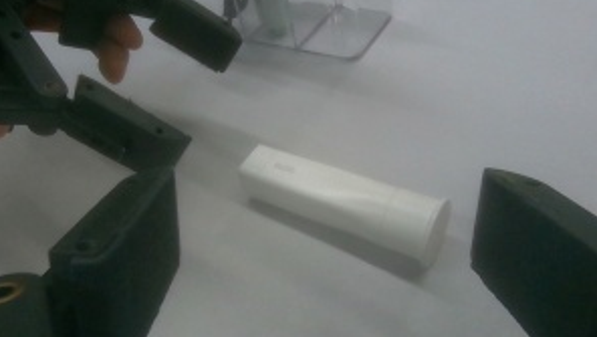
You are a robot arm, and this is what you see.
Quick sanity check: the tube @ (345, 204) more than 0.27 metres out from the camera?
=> Nope
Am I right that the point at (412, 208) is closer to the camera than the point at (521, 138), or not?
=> Yep
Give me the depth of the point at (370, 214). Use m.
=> 0.166 metres
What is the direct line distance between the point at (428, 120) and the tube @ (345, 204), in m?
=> 0.082 metres
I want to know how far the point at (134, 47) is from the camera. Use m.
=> 0.215 metres
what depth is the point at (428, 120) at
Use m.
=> 0.225 metres
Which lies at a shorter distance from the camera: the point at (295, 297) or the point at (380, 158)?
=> The point at (295, 297)
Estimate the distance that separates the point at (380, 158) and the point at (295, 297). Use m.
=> 0.080 metres
